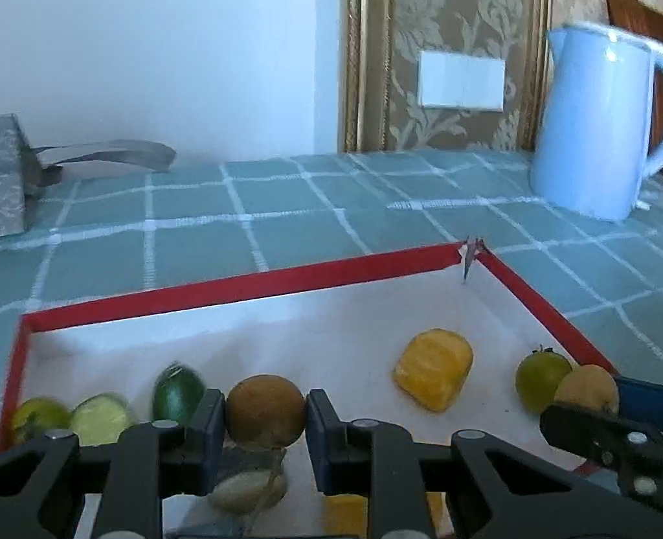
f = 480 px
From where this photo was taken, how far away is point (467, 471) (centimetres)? 8.4 centimetres.
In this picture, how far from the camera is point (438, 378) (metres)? 0.253 metres.
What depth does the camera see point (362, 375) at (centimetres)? 27.8 centimetres.
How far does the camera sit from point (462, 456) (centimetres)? 8.9 centimetres.
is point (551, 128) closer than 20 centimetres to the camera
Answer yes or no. No.
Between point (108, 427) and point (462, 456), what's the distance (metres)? 0.154 metres.
